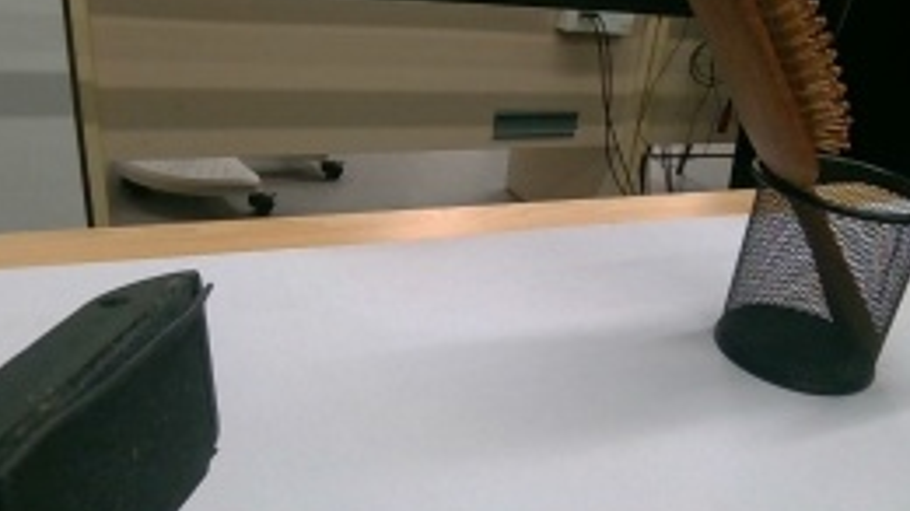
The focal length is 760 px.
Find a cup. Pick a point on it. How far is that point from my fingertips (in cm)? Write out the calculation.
Where the fingertips would meet: at (556, 302), depth ≈ 11.4 cm
Cup: at (838, 232), depth ≈ 34.0 cm
Ahead = object depth − fingertip depth = 34.0 − 11.4 = 22.6 cm
Right of the fingertips ≈ 14.6 cm
Down from the fingertips ≈ -1.6 cm
Straight-line distance = √(ahead² + right² + down²) = √(22.6² + 14.6² + (-1.6)²) = 27.0 cm
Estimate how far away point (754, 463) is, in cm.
32.1
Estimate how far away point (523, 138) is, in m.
1.719
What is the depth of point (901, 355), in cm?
42.5
